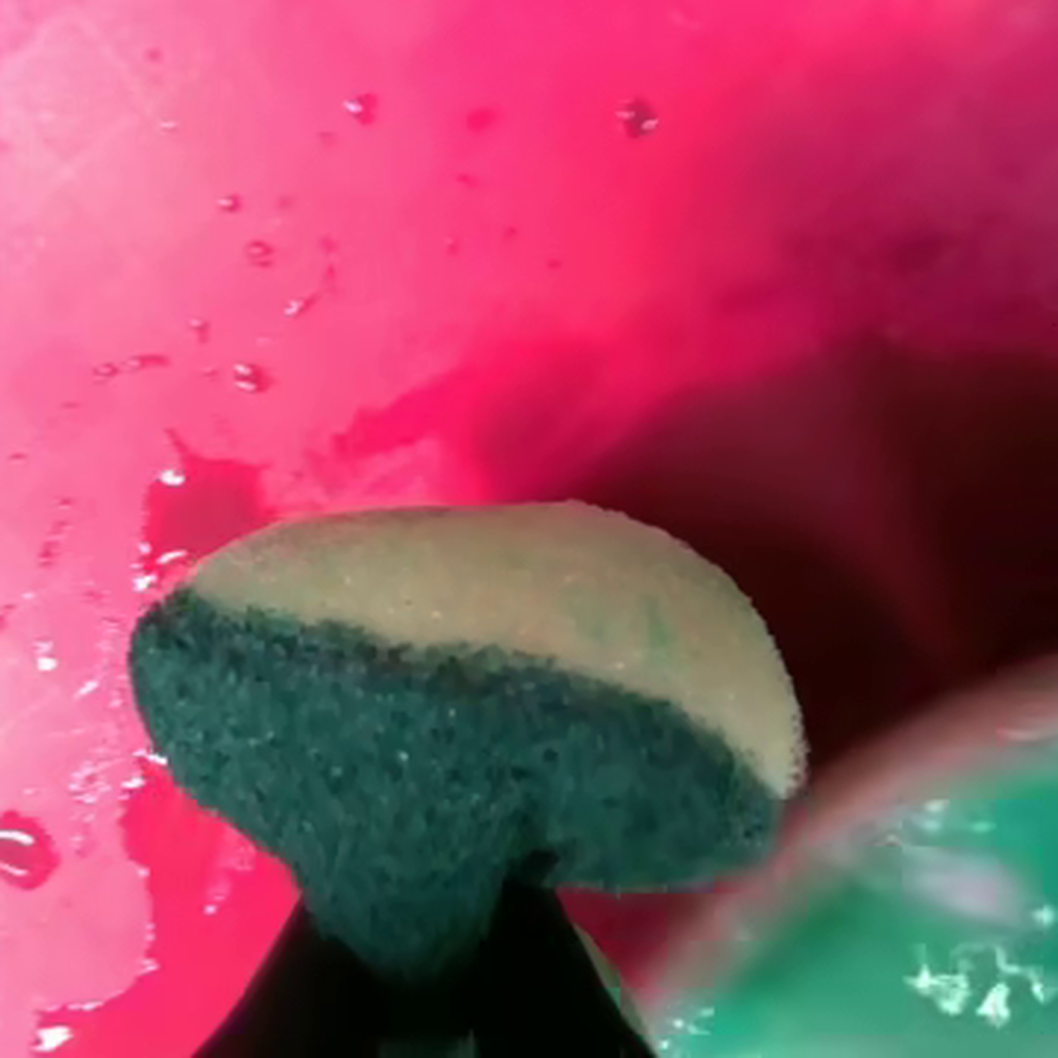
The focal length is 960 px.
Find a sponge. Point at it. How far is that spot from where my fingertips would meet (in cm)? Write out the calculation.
Where the fingertips would meet: pixel (425, 868), depth ≈ 9.5 cm
Sponge: pixel (468, 700), depth ≈ 7.0 cm
Ahead = object depth − fingertip depth = 7.0 − 9.5 = -2.5 cm
Right of the fingertips ≈ 0.3 cm
Down from the fingertips ≈ -2.1 cm
Straight-line distance = √(ahead² + right² + down²) = √((-2.5)² + 0.3² + (-2.1)²) = 3.3 cm
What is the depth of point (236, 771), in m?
0.07
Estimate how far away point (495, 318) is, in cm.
11.6
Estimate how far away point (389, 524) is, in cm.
7.8
